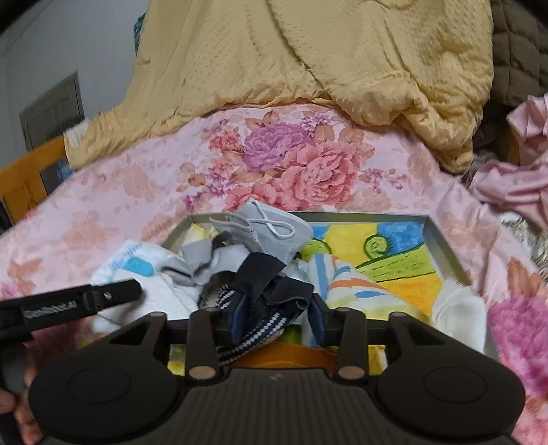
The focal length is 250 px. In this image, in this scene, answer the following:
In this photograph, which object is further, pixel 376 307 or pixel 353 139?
pixel 353 139

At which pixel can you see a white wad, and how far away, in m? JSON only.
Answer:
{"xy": [459, 312], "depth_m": 0.138}

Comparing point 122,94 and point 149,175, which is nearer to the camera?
point 149,175

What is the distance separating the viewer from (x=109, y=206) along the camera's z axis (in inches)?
13.71

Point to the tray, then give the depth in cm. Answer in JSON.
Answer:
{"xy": [445, 246], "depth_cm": 25.7}

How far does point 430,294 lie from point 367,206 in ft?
0.575

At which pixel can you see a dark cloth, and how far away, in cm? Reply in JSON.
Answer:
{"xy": [271, 284], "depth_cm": 14.7}

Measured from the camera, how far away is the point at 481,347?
0.393ft

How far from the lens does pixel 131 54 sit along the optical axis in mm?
810

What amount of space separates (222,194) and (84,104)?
1322 millimetres

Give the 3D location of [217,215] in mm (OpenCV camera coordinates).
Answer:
(-86, -32, 361)

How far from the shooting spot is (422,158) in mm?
403

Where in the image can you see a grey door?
[51, 110]

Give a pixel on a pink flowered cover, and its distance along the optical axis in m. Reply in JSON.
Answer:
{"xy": [298, 164], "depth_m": 0.442}

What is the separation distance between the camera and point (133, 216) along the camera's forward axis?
35.8cm

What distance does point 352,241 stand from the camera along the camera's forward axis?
1.043 feet

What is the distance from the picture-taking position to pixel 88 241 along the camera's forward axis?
0.288 m

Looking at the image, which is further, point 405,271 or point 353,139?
point 353,139

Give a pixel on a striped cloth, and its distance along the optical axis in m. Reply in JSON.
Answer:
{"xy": [346, 281], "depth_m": 0.209}

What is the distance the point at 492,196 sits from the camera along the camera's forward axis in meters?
0.287

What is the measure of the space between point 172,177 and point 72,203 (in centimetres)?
19.1

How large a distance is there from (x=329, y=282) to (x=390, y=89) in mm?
389

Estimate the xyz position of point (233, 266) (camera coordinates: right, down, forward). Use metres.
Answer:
(-0.031, 0.021, 0.179)
